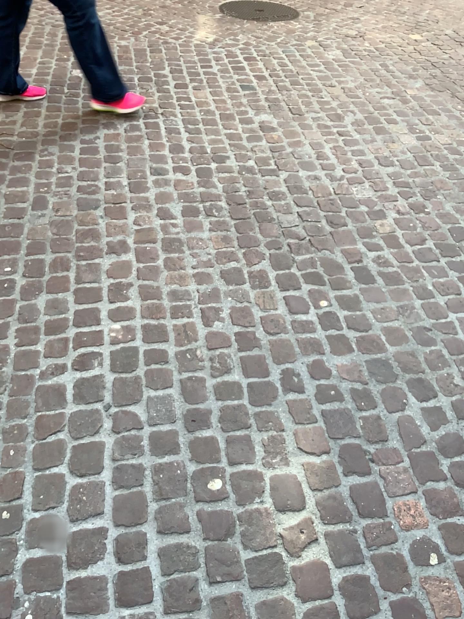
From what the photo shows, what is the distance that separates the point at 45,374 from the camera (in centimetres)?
165

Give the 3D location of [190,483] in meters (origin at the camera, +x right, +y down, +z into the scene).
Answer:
(-0.12, 0.49, 1.43)

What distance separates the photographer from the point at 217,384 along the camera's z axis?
1662mm

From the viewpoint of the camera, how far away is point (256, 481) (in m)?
1.44

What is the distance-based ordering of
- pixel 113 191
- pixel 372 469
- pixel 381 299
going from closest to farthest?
1. pixel 372 469
2. pixel 381 299
3. pixel 113 191

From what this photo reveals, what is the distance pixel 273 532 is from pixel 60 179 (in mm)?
1782

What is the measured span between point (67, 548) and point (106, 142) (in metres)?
1.95

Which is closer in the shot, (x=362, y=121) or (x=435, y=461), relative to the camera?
(x=435, y=461)

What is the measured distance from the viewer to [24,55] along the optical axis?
3320 mm

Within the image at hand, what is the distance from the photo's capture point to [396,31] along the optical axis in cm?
433

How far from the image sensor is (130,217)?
2.21 meters

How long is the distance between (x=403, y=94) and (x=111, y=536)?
3.19 meters

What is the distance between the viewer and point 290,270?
6.78 feet

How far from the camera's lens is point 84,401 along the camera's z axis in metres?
1.59

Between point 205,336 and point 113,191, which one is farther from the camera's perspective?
point 113,191

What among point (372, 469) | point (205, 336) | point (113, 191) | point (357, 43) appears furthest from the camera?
point (357, 43)

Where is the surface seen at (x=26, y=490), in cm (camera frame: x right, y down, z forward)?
(-56, 50, 140)

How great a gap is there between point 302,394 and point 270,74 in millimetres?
2566

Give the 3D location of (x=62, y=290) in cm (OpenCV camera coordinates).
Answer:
(-62, -6, 190)

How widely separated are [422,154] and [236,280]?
1.49 metres

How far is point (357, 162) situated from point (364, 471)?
5.75 feet

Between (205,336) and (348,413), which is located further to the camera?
(205,336)

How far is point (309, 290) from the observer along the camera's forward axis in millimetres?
1998
